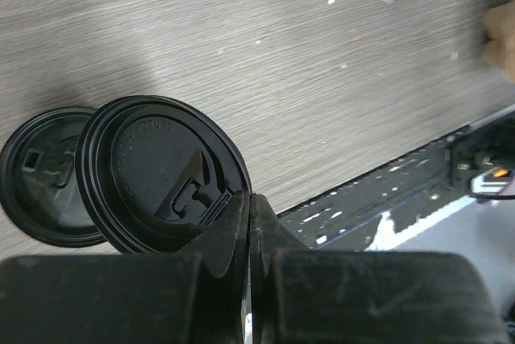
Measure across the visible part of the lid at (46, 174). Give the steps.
True size: about 8.7 cm
Edge pixels: (42, 113), (52, 244)
Apparent size = sqrt((52 - 42)^2 + (244 - 113)^2) = 131 px
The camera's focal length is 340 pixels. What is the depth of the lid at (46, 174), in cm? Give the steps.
Distance from the camera = focal length * true size / apparent size = 340 * 8.7 / 131 = 22.6 cm
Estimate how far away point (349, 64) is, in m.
0.337
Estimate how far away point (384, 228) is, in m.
0.437
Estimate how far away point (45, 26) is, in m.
0.226
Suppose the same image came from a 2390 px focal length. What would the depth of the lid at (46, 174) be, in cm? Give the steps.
Distance from the camera = focal length * true size / apparent size = 2390 * 8.7 / 131 = 158.7 cm
